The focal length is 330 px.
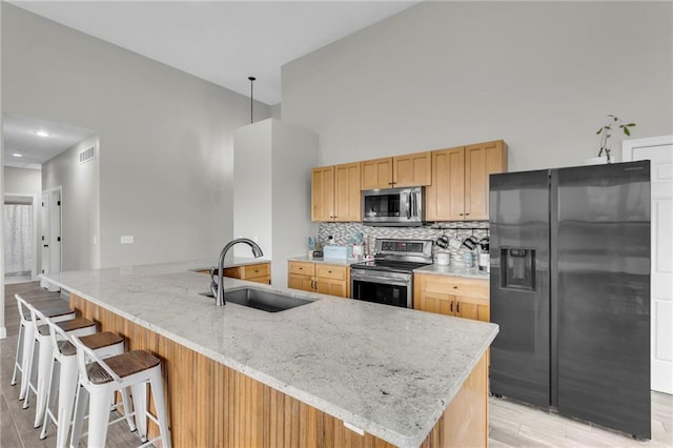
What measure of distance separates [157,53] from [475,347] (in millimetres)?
5854

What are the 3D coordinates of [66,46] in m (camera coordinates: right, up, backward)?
(-3.56, 2.34, -4.30)

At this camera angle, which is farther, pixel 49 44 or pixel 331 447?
pixel 49 44

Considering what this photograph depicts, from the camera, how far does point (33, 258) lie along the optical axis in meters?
8.02

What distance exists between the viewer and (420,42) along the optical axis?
3.92 metres

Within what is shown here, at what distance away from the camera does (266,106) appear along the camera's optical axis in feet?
22.9

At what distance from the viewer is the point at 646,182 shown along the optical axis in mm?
2074

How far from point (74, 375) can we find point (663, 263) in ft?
14.1

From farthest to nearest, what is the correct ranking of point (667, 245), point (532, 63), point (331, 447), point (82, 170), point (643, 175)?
point (82, 170), point (532, 63), point (667, 245), point (643, 175), point (331, 447)

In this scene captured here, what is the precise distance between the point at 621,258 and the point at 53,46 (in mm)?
6393

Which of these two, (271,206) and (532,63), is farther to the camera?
(271,206)

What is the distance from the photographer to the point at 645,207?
2072 mm

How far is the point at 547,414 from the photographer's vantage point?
7.80 ft

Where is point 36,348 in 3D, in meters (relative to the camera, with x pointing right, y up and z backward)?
(-2.48, -1.03, -2.69)

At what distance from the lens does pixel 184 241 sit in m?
5.61

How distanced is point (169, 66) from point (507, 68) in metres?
5.03

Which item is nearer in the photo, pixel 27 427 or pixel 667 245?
pixel 27 427

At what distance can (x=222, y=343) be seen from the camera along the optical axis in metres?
1.25

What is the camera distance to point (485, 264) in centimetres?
311

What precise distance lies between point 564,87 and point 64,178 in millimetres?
7725

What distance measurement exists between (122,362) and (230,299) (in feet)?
2.25

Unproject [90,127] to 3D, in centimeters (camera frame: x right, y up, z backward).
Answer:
(-343, 135, -455)

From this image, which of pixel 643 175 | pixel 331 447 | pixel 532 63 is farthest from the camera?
pixel 532 63
